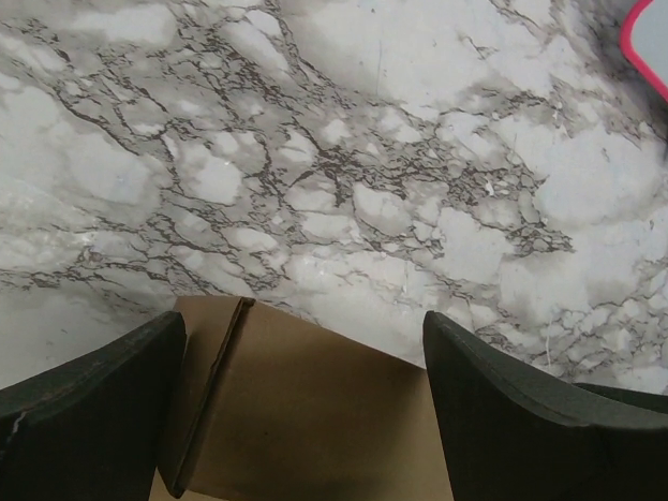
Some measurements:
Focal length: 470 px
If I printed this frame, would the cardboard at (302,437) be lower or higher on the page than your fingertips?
The cardboard at (302,437) is lower in the frame.
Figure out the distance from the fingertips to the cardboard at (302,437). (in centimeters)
About 3.6cm from the cardboard at (302,437).
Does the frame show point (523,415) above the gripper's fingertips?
No.
